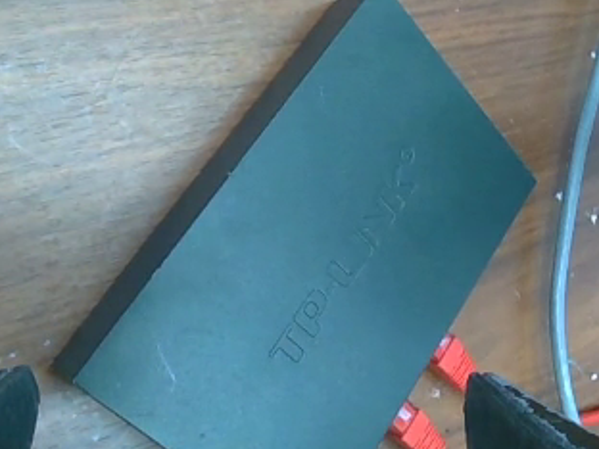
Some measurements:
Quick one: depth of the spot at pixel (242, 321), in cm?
22.1 centimeters

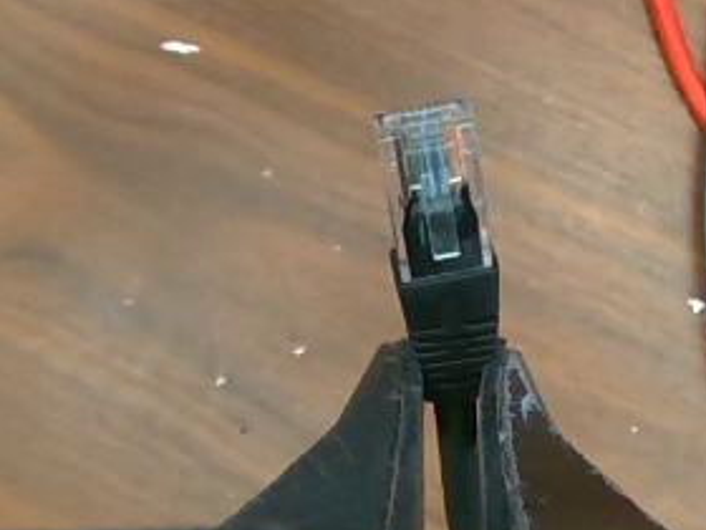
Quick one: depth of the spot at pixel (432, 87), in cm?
26.1 centimeters

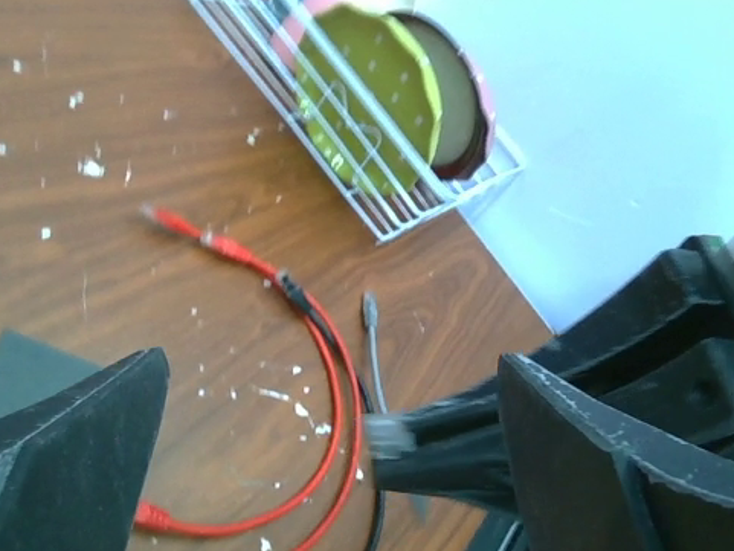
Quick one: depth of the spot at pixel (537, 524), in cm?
11.5 centimeters

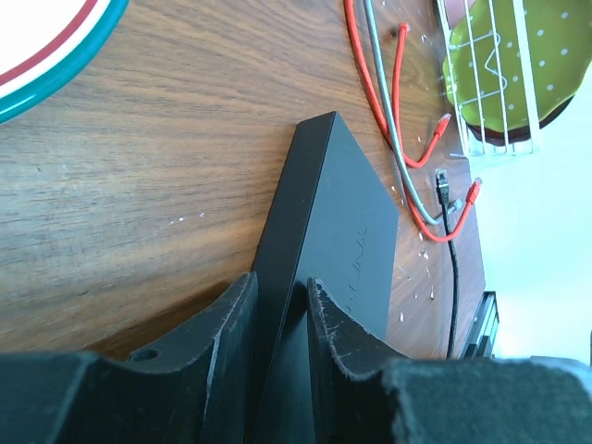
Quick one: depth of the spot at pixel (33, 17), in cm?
8.2 centimeters

